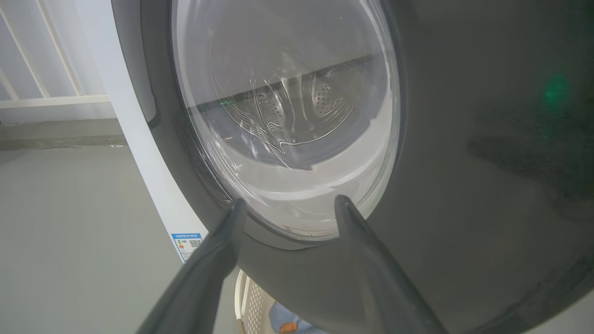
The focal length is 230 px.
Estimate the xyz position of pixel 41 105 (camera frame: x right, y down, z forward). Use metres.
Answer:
(-1.225, -0.287, 1.030)

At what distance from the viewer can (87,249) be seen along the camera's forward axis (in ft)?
1.968

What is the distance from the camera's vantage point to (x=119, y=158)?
0.994 meters

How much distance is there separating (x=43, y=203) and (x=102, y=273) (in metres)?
0.477

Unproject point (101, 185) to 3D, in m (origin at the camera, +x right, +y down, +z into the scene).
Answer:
(-0.731, 0.081, 0.839)

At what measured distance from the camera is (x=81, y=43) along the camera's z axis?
92.5 centimetres

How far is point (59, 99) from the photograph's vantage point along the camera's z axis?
3.415 ft

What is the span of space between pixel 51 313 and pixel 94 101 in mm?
988

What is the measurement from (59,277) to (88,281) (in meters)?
0.085

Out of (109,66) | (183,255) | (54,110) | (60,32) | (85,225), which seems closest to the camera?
(109,66)

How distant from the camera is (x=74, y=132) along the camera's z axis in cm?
110.2

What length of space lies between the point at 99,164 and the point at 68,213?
0.303 m

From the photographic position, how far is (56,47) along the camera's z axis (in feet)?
2.997

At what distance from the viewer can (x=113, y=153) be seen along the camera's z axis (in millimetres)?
1029

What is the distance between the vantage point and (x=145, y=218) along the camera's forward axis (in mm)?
698

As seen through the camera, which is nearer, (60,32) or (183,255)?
(183,255)

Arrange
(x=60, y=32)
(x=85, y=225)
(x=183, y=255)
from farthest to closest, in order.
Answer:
1. (x=60, y=32)
2. (x=85, y=225)
3. (x=183, y=255)

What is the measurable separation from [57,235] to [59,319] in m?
0.300

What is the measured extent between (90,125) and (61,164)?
0.992ft

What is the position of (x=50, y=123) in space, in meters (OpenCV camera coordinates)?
(-1.347, -0.228, 1.188)

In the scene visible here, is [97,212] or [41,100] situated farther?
[41,100]

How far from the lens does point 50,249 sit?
600 mm

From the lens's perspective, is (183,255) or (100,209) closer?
(183,255)
